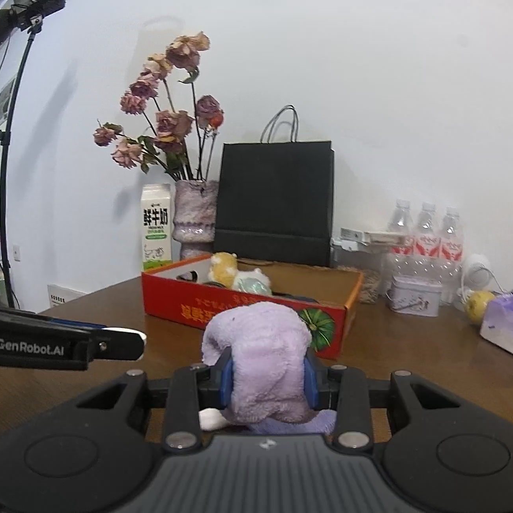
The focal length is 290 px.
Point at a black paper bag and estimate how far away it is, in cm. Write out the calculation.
Position in the image: (275, 198)
Edges: (271, 260), (280, 142)
Span in pixels = sqrt((280 - 271)**2 + (260 - 142)**2) = 118 px
Actual span ~ 24.9 cm
Distance from the camera = focal length * actual span / span in pixels = 290 * 24.9 / 118 = 61.2 cm
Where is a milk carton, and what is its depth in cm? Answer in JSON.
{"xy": [157, 196], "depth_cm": 62.3}
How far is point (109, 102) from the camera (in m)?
0.78
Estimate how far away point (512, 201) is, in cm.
50.6
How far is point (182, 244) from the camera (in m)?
0.68
